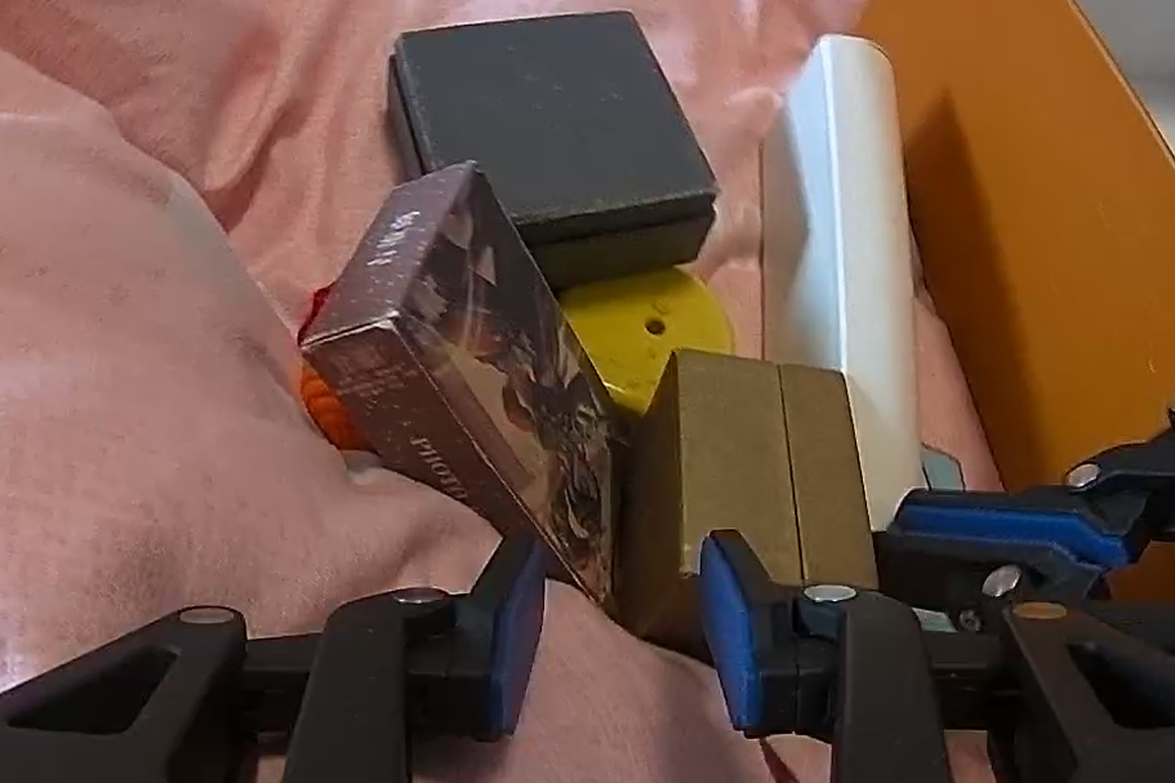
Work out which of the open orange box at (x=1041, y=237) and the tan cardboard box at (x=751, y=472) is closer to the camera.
the tan cardboard box

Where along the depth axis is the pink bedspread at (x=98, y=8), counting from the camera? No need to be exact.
22 centimeters

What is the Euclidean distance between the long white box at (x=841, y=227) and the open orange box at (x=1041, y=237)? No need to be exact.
6 centimeters

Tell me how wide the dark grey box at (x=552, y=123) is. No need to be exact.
8 centimeters

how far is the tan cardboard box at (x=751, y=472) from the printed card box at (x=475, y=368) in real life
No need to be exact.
6 centimeters

